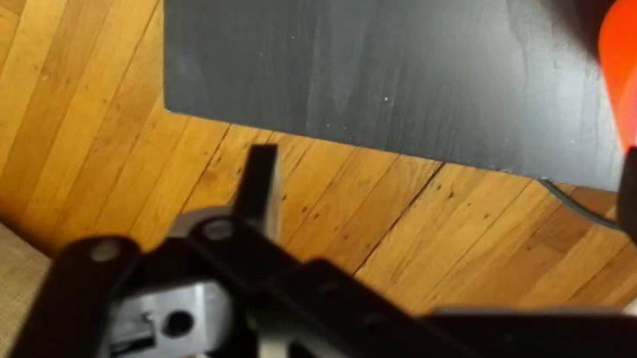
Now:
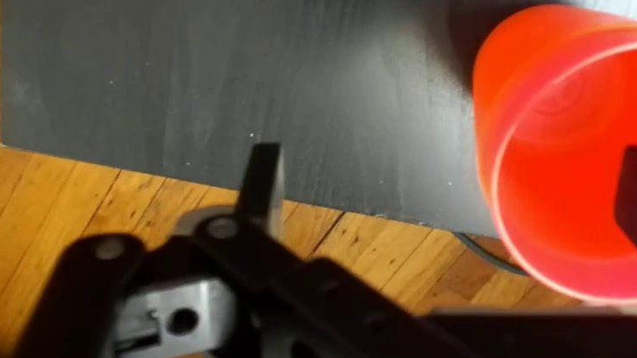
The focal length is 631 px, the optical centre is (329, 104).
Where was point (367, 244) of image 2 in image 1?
[461, 199]
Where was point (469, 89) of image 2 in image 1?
[594, 54]
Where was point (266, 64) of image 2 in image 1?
[400, 34]
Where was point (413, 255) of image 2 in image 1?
[508, 209]
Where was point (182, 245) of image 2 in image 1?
on the gripper
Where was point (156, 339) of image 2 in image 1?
on the gripper
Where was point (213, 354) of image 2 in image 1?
on the gripper
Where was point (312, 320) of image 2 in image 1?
on the gripper
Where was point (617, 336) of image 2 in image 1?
on the gripper
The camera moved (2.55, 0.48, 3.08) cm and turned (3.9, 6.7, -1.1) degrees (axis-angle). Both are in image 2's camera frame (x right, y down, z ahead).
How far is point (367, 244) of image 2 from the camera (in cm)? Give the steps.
Match in image 1: (461, 199)
Lens distortion: small
Corrected for the turn = (461, 199) rotated by (-3.9, -6.7, 1.1) degrees = (384, 243)
Parallax in x = 384 − 367 = 17 px
Pixels from centre = 384 − 329 = 55 px
Depth = (focal length × move right − pixels from centre × move ahead) ÷ parallax = (631 × 2.55 − 55 × 3.08) ÷ 17 = (1609.05 − 169.4) ÷ 17 = 1439.65 ÷ 17 = 84.7 cm
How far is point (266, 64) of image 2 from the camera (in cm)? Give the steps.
Match in image 1: (400, 34)
Lens distortion: small
Corrected for the turn = (400, 34) rotated by (-3.9, -6.7, 1.1) degrees = (327, 78)
Parallax in x = 327 − 266 = 61 px
Pixels from centre = 327 − 329 = -2 px
Depth = (focal length × move right − pixels from centre × move ahead) ÷ parallax = (631 × 2.55 − (-2) × 3.08) ÷ 61 = (1609.05 − (-6.16)) ÷ 61 = 1615.21 ÷ 61 = 26.5 cm
